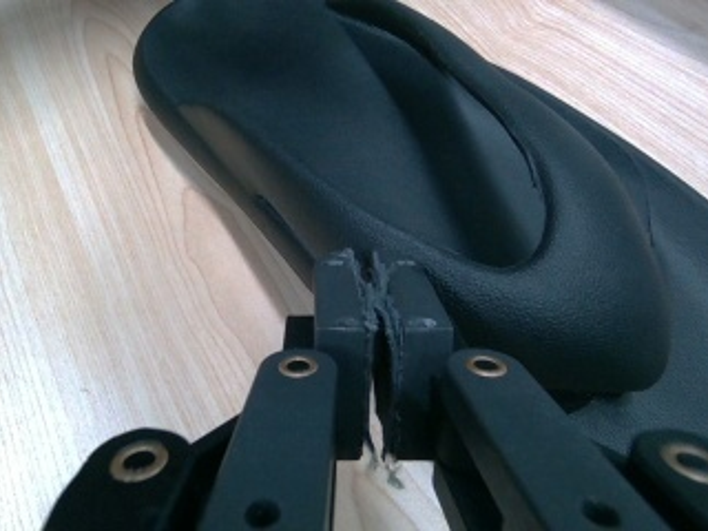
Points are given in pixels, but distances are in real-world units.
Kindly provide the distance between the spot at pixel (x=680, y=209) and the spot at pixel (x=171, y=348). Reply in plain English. The distance separating the spot at pixel (x=680, y=209) and the spot at pixel (x=171, y=348) is roughly 0.165 m.
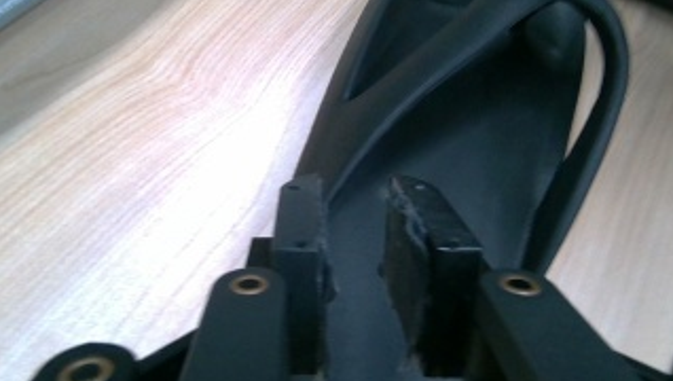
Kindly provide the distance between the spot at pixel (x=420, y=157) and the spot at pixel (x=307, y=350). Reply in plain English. The distance separating the spot at pixel (x=420, y=157) and the spot at pixel (x=307, y=350) is roughly 0.134 m.
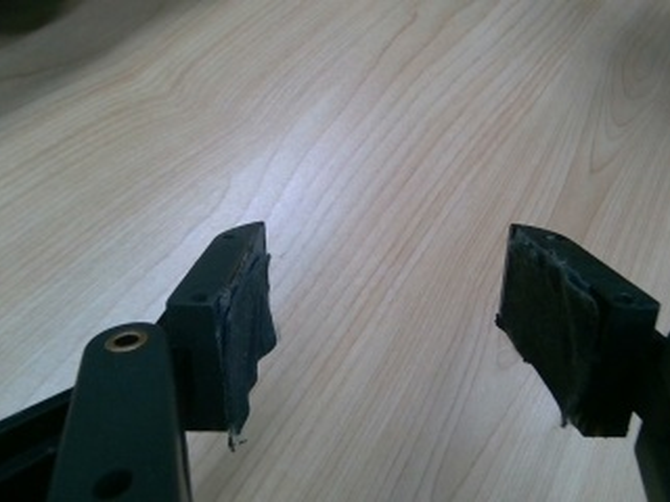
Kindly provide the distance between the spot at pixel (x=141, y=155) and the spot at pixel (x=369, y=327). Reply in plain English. The distance separating the spot at pixel (x=141, y=155) and the spot at pixel (x=369, y=327) is roughly 0.110 m.
